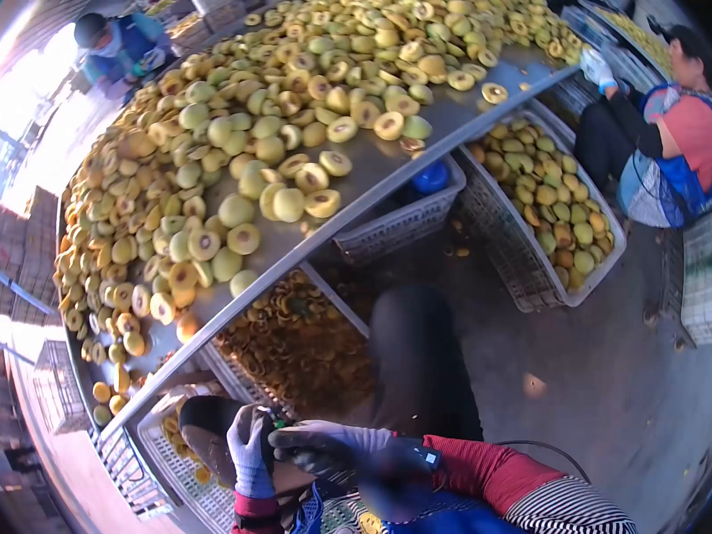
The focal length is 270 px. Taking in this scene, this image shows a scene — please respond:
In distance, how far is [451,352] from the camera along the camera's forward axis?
38.6 centimetres

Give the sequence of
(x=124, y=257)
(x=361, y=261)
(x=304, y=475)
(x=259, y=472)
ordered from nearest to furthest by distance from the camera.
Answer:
1. (x=259, y=472)
2. (x=304, y=475)
3. (x=124, y=257)
4. (x=361, y=261)

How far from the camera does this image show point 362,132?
526 millimetres

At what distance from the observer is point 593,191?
55.9 cm

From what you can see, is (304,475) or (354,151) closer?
(304,475)

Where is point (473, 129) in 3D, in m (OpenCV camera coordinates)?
(0.231, -0.273, 0.455)

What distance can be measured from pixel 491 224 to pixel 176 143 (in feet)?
2.783

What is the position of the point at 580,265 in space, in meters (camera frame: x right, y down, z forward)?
(0.581, -0.009, 0.532)

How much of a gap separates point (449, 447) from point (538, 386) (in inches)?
24.95

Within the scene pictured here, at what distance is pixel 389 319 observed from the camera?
38.7 centimetres

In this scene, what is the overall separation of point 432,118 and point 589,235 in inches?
20.37

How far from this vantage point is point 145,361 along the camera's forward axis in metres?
0.467

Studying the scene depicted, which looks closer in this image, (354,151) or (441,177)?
(354,151)

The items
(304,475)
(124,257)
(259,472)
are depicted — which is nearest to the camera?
(259,472)

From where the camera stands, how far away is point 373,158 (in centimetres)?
53.4

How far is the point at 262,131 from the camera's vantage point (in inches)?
19.87

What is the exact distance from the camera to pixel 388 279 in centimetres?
85.3

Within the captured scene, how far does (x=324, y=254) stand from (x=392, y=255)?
0.678 ft

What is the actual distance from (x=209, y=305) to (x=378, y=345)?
347 mm

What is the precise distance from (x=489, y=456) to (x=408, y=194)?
1.968ft

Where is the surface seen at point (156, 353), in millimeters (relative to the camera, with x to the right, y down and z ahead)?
(-448, 192, 469)

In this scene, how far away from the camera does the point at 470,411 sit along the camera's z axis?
37.6cm
